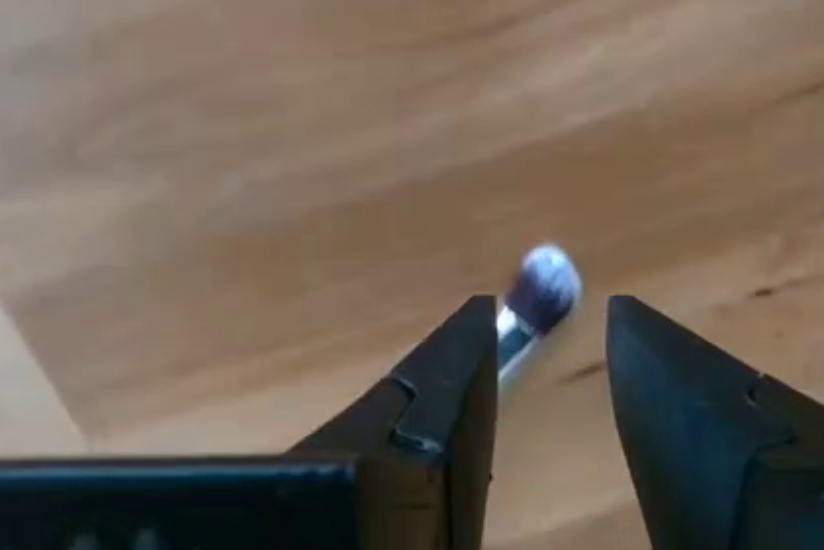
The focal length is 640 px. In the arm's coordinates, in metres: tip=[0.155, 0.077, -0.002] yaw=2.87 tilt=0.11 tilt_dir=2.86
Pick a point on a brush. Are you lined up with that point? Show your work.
Brush: pixel (535, 292)
Spot straight below the gripper: (544, 271)
Offset right in the picture ~ -0.002 m
Offset up in the picture ~ -0.004 m
Picture right, in the arm's axes = (cos(yaw), sin(yaw)) = (cos(2.87), sin(2.87)) = (-0.963, 0.268)
Picture up, in the arm's axes = (-sin(yaw), cos(yaw)) = (-0.268, -0.963)
Move = offset right * picture right + offset up * picture up = -0.002 * (-0.963, 0.268) + (-0.004) * (-0.268, -0.963) = (0.003, 0.003) m
New position = tip + move = (0.155, 0.077) + (0.003, 0.003) = (0.158, 0.080) m
Distance to move = sqrt(0.003**2 + 0.003**2) = 0.004 m
Lined up (within 0.02 m)? 0.004 < 0.02, so yes
